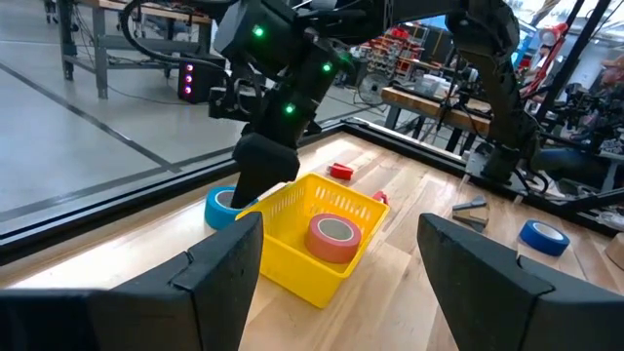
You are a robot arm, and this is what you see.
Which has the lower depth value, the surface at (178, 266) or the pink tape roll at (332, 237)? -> surface at (178, 266)
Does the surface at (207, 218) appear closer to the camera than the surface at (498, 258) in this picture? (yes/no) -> No.
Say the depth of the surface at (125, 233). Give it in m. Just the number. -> 0.30
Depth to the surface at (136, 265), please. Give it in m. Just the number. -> 0.27
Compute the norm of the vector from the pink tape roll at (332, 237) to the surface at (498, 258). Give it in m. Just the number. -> 0.29
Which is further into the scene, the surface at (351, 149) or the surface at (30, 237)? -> surface at (351, 149)
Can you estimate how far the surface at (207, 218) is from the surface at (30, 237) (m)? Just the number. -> 0.15
